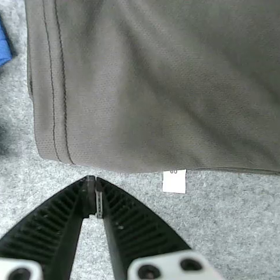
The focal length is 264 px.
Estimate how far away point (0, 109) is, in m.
0.168
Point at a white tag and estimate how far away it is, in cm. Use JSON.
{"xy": [174, 181], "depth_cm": 18.3}
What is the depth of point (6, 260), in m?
0.076
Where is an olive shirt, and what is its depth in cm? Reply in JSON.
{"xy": [168, 87], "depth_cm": 16.2}
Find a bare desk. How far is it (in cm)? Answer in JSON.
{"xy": [250, 234], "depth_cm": 19.5}
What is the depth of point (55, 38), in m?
0.155
